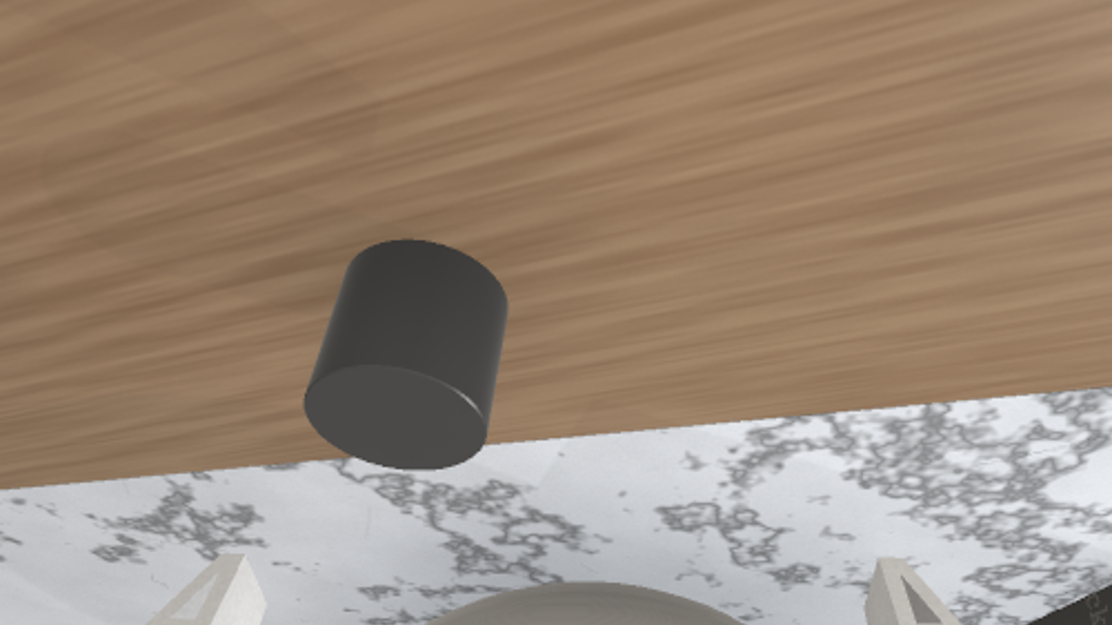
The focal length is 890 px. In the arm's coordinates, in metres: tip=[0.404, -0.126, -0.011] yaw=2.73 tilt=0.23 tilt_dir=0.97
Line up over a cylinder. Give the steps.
Cylinder: at (410, 356)
Where the gripper would land: (589, 310)
Gap right in the picture ~ -0.026 m
Gap up in the picture ~ 0.016 m (measured in the arm's xy plane; from this camera angle, the point appears below the landing spot)
Picture right, in the arm's axes = (cos(yaw), sin(yaw)) = (cos(2.73), sin(2.73)) = (-0.916, 0.400)
Picture up, in the arm's axes = (-sin(yaw), cos(yaw)) = (-0.400, -0.916)
Move = gap right * picture right + gap up * picture up = -0.026 * (-0.916, 0.400) + 0.016 * (-0.400, -0.916) = (0.017, -0.025) m
Goal = tip + move = (0.404, -0.126) + (0.017, -0.025) = (0.421, -0.151) m
Length of the move = sqrt(0.017**2 + (-0.025)**2) = 0.030 m
Lined up to begin with (within 0.02 m)? 0.030 >= 0.02, so no
